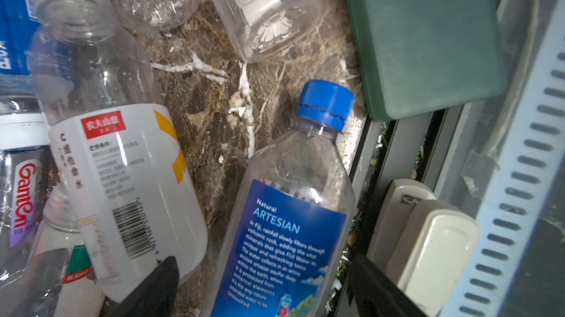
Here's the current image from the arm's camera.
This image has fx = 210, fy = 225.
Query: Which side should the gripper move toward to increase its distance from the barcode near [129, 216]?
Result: Right
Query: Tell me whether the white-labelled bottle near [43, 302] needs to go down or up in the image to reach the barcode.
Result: Up
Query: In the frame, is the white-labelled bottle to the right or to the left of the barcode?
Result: Left
